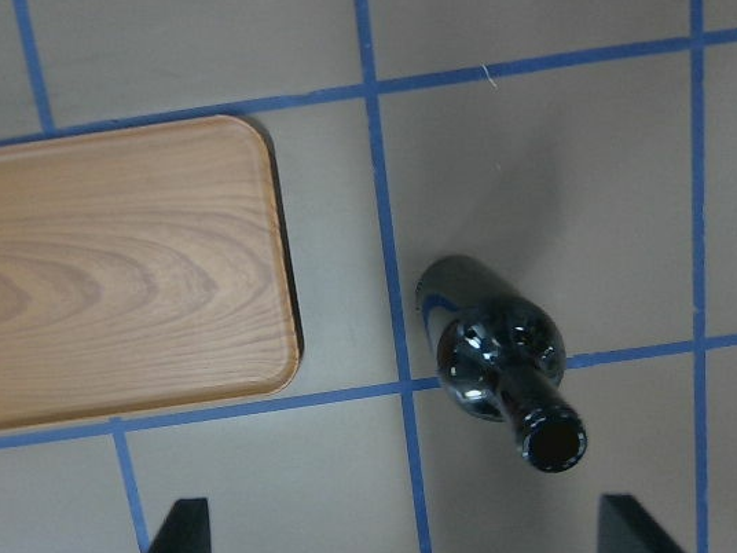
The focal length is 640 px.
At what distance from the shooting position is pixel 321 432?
512mm

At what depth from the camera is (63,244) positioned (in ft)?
1.534

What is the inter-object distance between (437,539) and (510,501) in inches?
2.76

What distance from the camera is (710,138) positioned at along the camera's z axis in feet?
1.536

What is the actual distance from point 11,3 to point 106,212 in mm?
153

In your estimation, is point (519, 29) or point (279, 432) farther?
point (279, 432)

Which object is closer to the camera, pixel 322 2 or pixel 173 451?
pixel 322 2

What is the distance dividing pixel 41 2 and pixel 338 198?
0.799 ft

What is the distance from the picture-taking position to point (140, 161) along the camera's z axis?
17.94 inches

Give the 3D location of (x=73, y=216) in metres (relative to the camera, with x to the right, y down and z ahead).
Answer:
(-0.217, -0.044, 0.463)

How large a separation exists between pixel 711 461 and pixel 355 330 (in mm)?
316

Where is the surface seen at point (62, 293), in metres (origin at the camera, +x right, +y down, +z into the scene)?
(-0.232, 0.013, 0.476)

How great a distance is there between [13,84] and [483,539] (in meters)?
0.509

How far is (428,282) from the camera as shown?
1.490 ft

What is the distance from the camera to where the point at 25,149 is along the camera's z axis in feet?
1.480

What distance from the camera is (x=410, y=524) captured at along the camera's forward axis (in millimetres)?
535

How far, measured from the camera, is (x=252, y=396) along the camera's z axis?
501 mm

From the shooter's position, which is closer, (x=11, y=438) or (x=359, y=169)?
(x=359, y=169)

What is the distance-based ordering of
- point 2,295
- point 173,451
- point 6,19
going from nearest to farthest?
point 6,19
point 2,295
point 173,451

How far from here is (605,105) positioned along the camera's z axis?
46.0cm

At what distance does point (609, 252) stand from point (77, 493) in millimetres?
466

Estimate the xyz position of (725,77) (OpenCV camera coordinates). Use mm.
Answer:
(254, -142, 459)

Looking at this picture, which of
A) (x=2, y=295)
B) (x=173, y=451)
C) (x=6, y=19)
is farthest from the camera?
(x=173, y=451)
